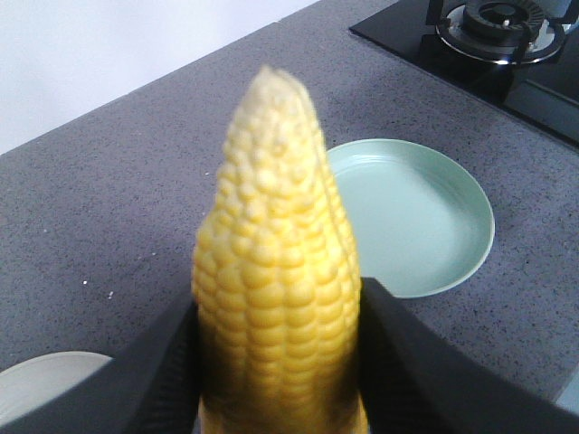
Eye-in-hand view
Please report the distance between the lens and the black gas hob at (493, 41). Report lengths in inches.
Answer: Approximately 24.5 in
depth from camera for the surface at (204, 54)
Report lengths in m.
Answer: Approximately 0.668 m
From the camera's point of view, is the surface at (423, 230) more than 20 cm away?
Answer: Yep
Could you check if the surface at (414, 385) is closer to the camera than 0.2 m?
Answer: Yep
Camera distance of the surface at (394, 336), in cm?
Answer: Approximately 8.6 cm
